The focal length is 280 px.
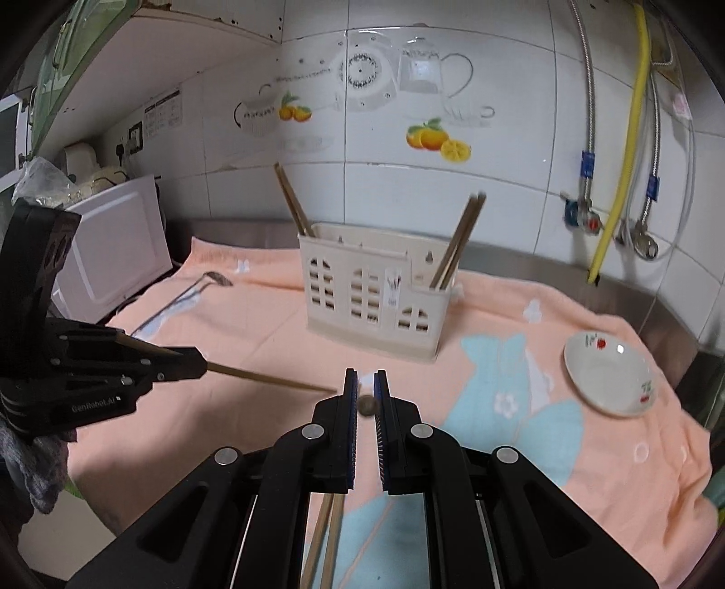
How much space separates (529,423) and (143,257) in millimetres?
750

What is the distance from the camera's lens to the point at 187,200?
1.775 feet

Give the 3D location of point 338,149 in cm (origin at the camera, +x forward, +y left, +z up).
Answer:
(40.3, 3.8, 25.9)

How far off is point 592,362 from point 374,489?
1.231 ft

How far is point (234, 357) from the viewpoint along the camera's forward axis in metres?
0.347

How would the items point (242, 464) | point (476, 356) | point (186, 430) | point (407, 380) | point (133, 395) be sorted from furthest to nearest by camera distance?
point (476, 356)
point (407, 380)
point (186, 430)
point (133, 395)
point (242, 464)

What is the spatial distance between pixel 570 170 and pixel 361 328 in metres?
0.404

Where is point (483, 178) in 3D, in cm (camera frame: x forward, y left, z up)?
(36.2, -18.5, 19.7)

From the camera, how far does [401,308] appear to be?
1.059 feet

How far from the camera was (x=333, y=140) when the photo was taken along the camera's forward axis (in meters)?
0.396

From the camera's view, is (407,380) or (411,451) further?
(407,380)

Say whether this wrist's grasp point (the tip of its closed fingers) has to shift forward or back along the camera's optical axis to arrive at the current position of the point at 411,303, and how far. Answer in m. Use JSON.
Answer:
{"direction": "forward", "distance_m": 0.185}

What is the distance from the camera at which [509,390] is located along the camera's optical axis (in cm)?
30.8

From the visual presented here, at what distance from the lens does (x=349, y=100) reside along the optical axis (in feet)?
1.153

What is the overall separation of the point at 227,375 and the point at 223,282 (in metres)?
0.233

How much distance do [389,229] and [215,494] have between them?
450 millimetres

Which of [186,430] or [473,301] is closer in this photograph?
[186,430]

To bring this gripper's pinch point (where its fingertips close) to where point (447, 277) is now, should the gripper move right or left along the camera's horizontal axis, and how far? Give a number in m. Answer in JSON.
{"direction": "right", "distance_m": 0.087}

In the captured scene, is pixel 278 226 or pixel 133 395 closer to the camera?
pixel 133 395

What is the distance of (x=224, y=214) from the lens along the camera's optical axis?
1.753ft

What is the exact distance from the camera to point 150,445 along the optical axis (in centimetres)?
21.5

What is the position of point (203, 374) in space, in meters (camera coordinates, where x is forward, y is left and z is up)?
(0.172, 0.113, -0.047)

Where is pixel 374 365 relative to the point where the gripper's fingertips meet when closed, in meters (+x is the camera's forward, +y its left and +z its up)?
(0.218, -0.014, -0.036)

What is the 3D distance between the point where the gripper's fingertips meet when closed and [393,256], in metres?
0.186

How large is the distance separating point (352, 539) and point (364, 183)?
0.468 m

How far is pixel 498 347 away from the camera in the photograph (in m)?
0.377

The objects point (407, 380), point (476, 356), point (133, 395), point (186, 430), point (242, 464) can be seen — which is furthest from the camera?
point (476, 356)
